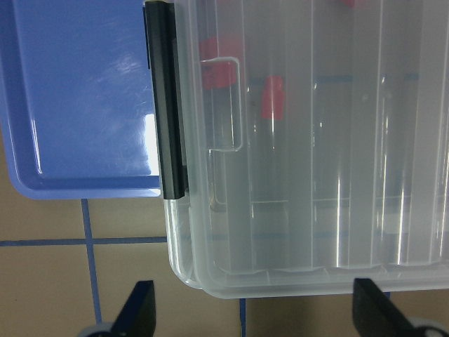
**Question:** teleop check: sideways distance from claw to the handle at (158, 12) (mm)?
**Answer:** left: 71 millimeters

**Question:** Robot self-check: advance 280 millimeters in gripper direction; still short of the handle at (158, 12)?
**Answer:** no

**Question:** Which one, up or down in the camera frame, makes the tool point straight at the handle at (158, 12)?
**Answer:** up

